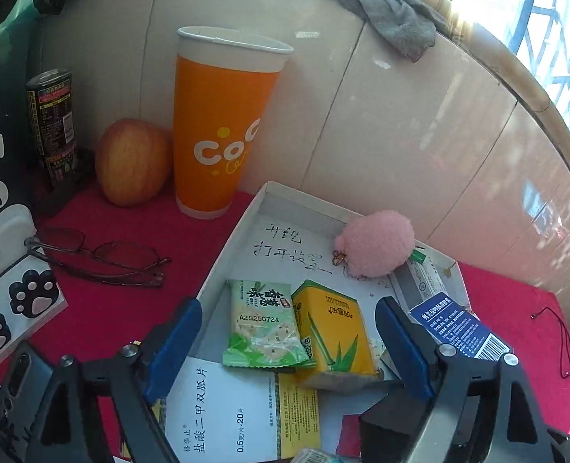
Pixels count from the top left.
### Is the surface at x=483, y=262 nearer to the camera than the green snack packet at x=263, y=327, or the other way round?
the green snack packet at x=263, y=327

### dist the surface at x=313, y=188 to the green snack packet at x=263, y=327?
0.176 metres

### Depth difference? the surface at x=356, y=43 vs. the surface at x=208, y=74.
0.036 metres

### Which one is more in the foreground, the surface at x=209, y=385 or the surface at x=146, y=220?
the surface at x=209, y=385

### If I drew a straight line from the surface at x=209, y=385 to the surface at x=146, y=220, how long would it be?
0.170 metres

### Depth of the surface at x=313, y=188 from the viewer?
0.275 metres

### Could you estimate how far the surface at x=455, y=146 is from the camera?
0.216 metres

